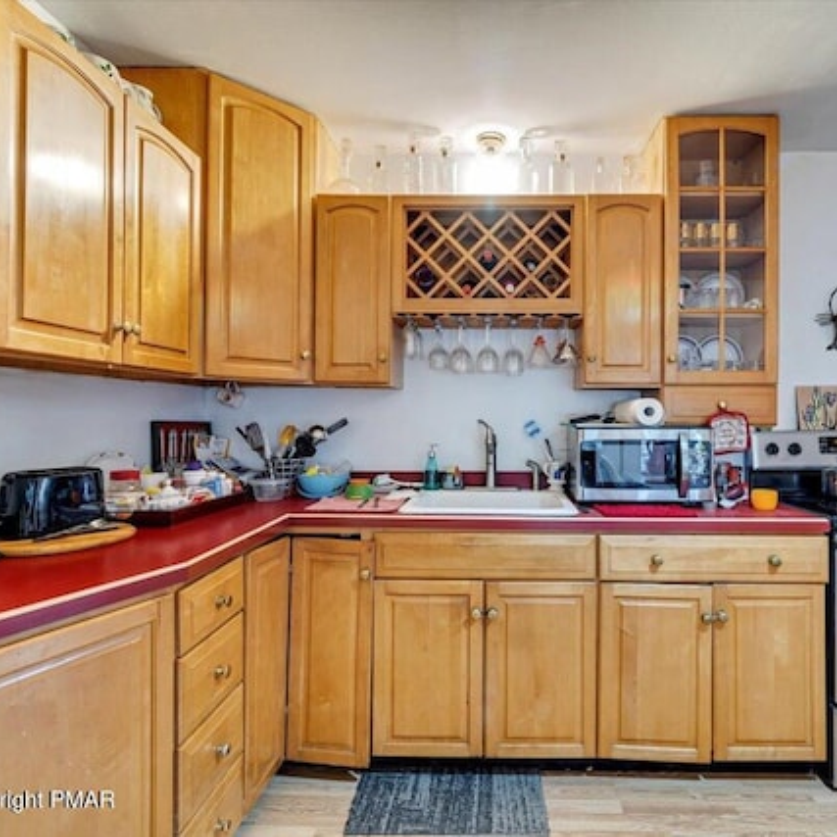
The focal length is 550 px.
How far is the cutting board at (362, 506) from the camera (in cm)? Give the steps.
Endpoints: (309, 504), (403, 504)
Real size ≈ 33.5 cm
Size in pixels = 403 − 309 = 94 px
Depth = focal length × real size ÷ size in pixels = 550 × 33.5 ÷ 94 = 196.0 cm
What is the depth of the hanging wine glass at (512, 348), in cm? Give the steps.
Endpoints: (510, 317), (510, 375)
Real size ≈ 25.5 cm
Size in pixels = 375 − 317 = 58 px
Depth = focal length × real size ÷ size in pixels = 550 × 25.5 ÷ 58 = 241.8 cm
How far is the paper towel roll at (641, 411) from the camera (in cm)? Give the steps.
Endpoints: (611, 410), (665, 412)
Real size ≈ 19.9 cm
Size in pixels = √((665 − 611)² + (412 − 410)²) = 54 px
Depth = focal length × real size ÷ size in pixels = 550 × 19.9 ÷ 54 = 202.7 cm
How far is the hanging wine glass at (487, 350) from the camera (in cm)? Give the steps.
Endpoints: (489, 318), (489, 373)
Real size ≈ 23.8 cm
Size in pixels = 373 − 318 = 55 px
Depth = focal length × real size ÷ size in pixels = 550 × 23.8 ÷ 55 = 238.0 cm
